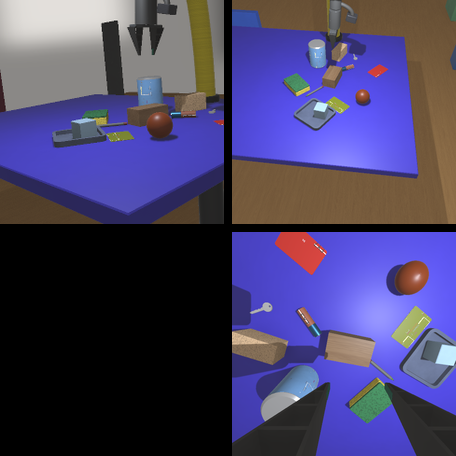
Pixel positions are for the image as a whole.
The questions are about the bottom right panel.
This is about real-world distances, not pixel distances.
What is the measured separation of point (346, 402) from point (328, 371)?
0.102m

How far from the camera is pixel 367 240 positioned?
22.8 cm

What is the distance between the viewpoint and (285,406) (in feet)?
0.612

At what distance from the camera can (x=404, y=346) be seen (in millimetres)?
280

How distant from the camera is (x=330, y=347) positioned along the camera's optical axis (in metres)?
0.234

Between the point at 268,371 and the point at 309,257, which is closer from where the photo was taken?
the point at 309,257

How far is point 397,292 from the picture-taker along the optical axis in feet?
0.826

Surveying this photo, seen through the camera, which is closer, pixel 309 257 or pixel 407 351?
pixel 309 257

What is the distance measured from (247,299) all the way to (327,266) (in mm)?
182

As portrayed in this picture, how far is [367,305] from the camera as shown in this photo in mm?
257

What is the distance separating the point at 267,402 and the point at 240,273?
25.4 cm

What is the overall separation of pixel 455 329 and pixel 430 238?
0.201 metres

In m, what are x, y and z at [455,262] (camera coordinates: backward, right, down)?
(-0.239, 0.234, -0.170)

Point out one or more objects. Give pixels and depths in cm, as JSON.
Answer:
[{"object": "card", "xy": [411, 327], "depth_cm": 27.0}, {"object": "box", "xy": [257, 346], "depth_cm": 22.4}, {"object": "battery", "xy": [309, 322], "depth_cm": 24.6}, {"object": "pen", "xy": [381, 369], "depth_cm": 28.7}, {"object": "sponge", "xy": [371, 401], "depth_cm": 28.4}, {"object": "block", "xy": [349, 348], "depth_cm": 23.5}]

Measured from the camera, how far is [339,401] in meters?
0.315

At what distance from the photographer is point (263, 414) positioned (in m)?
0.189

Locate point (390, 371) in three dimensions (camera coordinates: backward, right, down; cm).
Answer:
(-29.6, 11.8, 6.8)

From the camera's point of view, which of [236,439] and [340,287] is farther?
[236,439]
